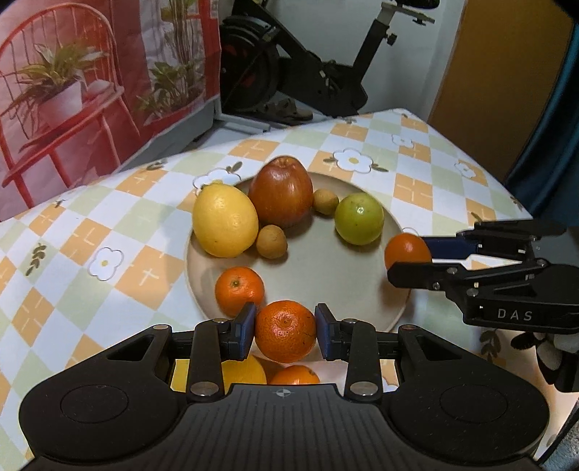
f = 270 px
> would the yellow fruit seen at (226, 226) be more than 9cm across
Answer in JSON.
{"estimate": false}
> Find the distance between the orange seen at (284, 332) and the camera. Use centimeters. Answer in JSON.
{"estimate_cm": 13.8}
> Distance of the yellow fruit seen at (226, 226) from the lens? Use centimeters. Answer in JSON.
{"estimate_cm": 21.0}
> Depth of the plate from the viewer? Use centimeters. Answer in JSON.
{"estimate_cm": 24.0}
